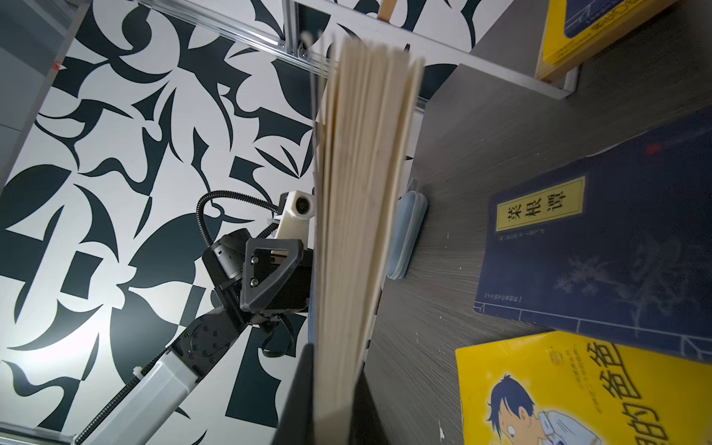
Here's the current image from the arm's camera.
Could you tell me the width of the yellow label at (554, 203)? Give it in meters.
0.029 meters
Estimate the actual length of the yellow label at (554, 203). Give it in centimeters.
8.4 centimeters
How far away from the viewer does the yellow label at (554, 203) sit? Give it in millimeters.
219 millimeters
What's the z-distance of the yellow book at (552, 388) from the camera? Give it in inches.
7.0 inches
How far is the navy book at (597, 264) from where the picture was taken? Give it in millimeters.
170 millimeters
